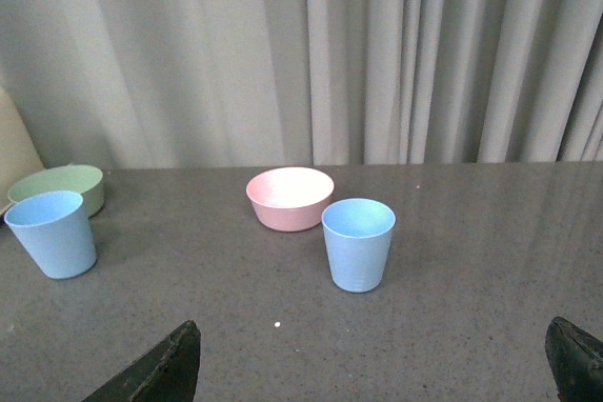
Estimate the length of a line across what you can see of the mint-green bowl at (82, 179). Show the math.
Physical size ≈ 12.4 cm
Edge pixels: (23, 178), (103, 193)
Size in the image = √((103 − 23)² + (193 − 178)²) = 81 px
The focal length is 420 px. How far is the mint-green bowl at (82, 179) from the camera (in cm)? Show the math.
Distance = focal length × physical size / size in the image = 420 × 12.4 / 81 = 64.3 cm
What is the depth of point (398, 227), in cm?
56.3
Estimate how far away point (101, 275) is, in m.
0.485
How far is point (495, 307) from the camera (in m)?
0.434
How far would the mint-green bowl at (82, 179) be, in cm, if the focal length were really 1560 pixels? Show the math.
Distance = focal length × physical size / size in the image = 1560 × 12.4 / 81 = 238.8 cm
